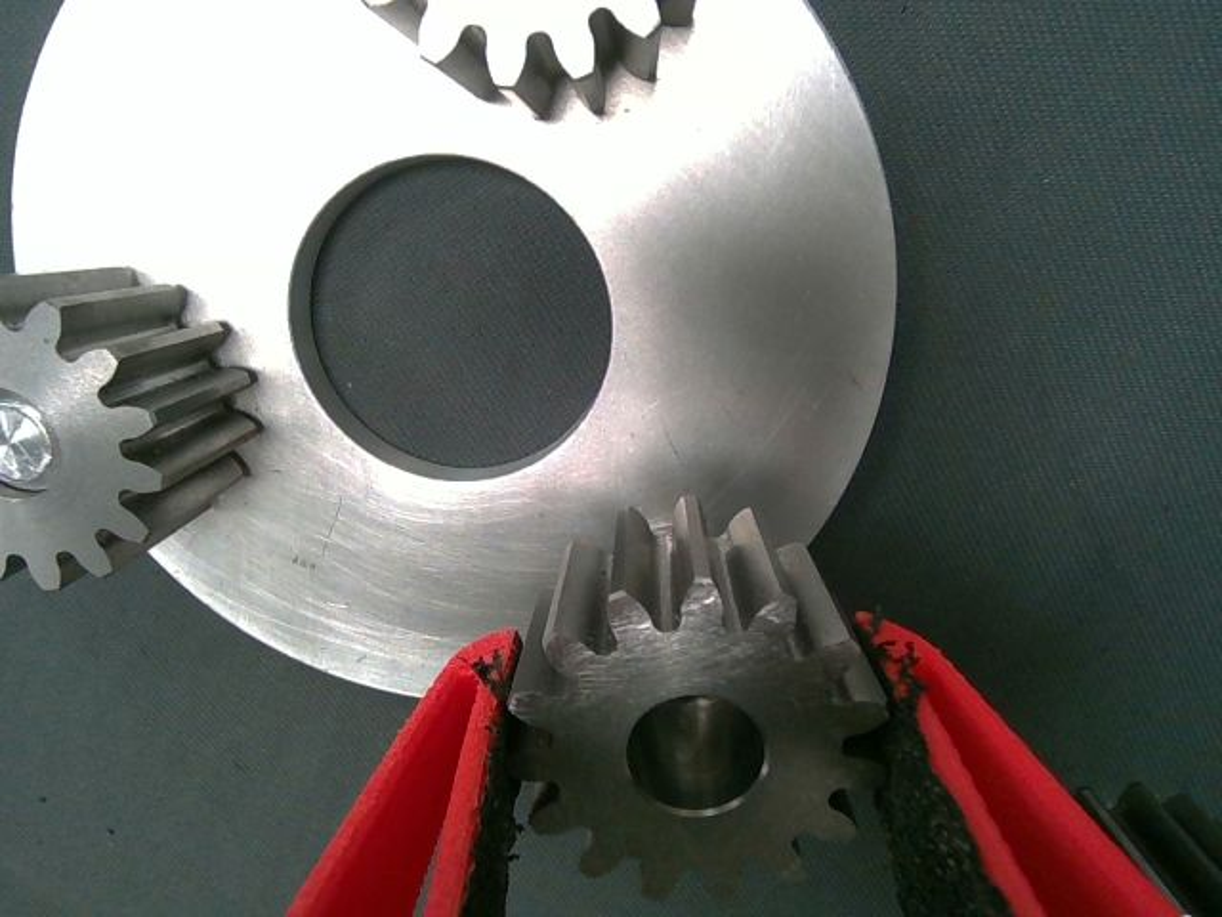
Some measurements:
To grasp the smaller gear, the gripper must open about 38 mm.
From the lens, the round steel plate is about 111 mm away.
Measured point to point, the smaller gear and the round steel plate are 66 mm apart.
